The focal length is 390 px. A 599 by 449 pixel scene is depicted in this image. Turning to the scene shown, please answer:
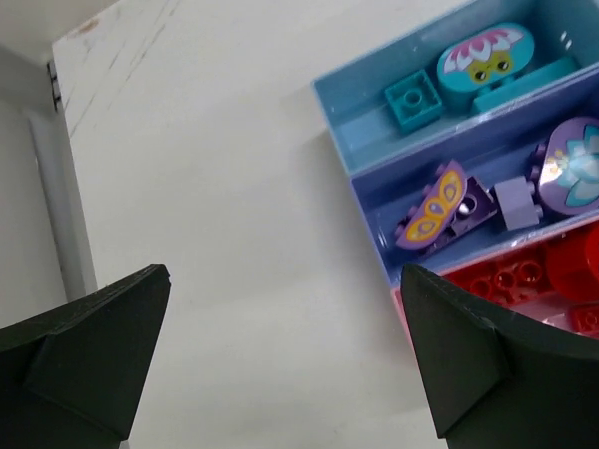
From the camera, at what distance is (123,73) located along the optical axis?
0.42 m

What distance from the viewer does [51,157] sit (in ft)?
1.76

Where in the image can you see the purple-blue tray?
(373, 205)

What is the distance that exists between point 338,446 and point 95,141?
38.1 cm

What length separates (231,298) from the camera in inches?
13.52

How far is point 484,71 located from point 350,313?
20.0 centimetres

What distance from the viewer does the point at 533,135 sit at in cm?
28.0

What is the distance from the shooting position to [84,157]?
420 millimetres

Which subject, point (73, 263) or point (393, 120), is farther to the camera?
point (73, 263)

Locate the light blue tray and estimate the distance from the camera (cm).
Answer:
(346, 122), 32.6 cm

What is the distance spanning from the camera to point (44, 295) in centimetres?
44.3

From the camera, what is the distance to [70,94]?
0.44 m

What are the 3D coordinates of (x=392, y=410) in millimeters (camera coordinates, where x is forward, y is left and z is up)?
(290, -70, -139)

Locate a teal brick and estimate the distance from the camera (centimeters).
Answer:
(414, 99), 29.7 centimeters

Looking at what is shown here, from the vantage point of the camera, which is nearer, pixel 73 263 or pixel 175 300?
pixel 175 300

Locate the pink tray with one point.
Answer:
(398,302)

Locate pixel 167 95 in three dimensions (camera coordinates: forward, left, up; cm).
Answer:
(39.6, 13.4, 13.1)

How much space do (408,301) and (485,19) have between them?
8.86 inches

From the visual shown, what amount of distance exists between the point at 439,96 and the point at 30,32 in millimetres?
449

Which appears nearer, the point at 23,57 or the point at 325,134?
the point at 325,134

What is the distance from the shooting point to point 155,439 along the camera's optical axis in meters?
0.35
